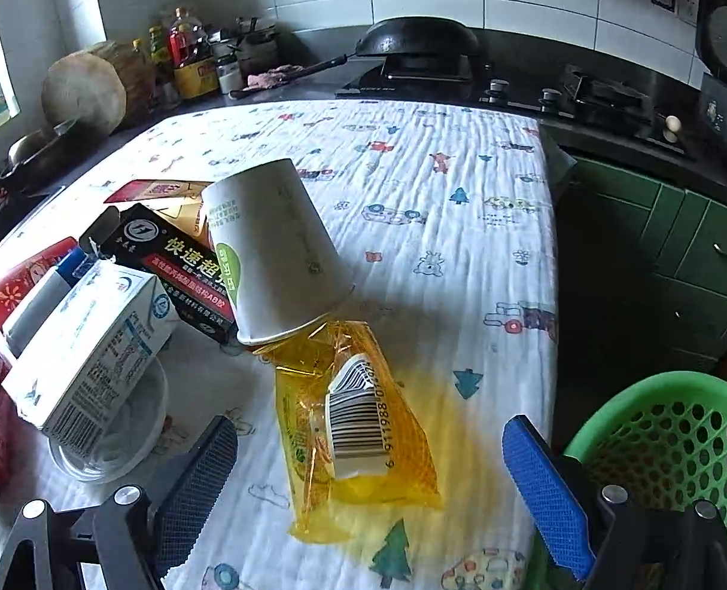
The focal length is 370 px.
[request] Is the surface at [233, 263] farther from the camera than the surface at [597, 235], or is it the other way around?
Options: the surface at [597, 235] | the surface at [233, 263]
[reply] the surface at [597, 235]
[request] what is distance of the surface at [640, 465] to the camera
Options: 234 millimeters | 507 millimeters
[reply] 234 millimeters
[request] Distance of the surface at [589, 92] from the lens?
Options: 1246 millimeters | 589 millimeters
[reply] 589 millimeters
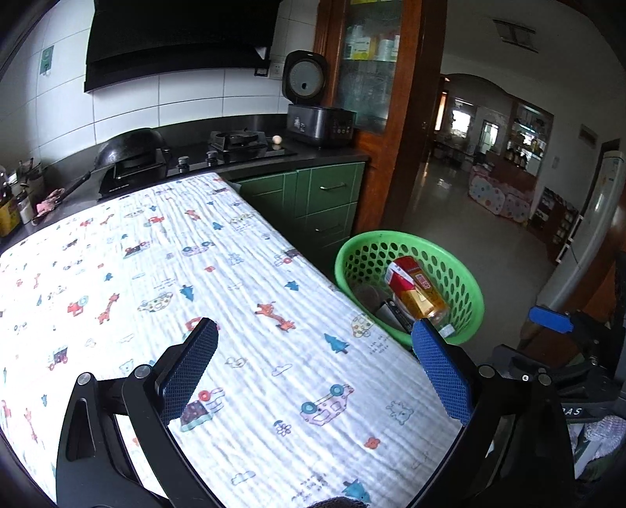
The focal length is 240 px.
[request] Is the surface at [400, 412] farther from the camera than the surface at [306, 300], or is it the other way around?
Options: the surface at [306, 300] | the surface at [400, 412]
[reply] the surface at [306, 300]
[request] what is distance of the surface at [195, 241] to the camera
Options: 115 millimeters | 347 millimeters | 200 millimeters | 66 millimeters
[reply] 347 millimeters
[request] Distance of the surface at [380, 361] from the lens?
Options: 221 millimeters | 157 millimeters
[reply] 221 millimeters
